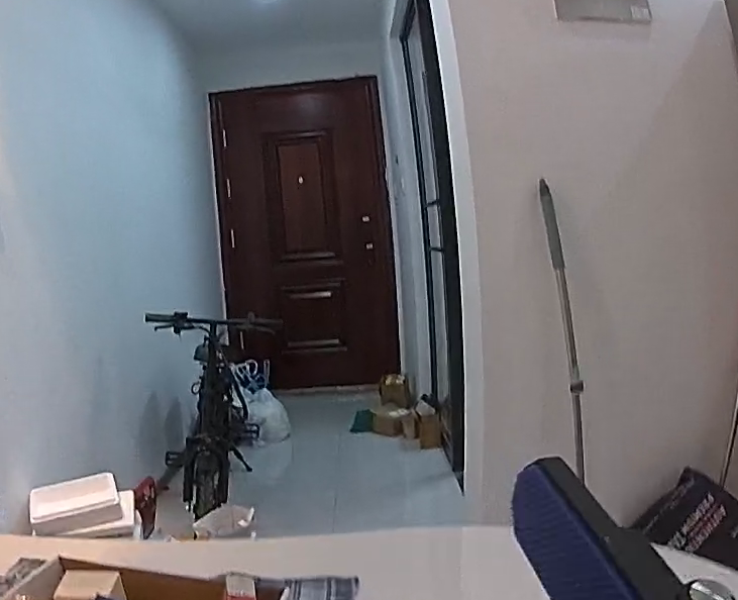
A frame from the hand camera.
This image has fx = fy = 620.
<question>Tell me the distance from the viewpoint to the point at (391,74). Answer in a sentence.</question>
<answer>In this image, the depth of the point at (391,74) is roughly 12.0 ft.</answer>
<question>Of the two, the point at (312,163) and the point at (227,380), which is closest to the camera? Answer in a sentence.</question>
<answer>Between the point at (227,380) and the point at (312,163), the nearer to the camera turns out to be the point at (227,380).</answer>
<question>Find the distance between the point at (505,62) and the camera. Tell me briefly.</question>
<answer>The point at (505,62) is at a depth of 5.3 ft.</answer>
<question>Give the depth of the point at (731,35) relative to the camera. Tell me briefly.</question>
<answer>The point at (731,35) sits 5.3 ft from the camera.</answer>
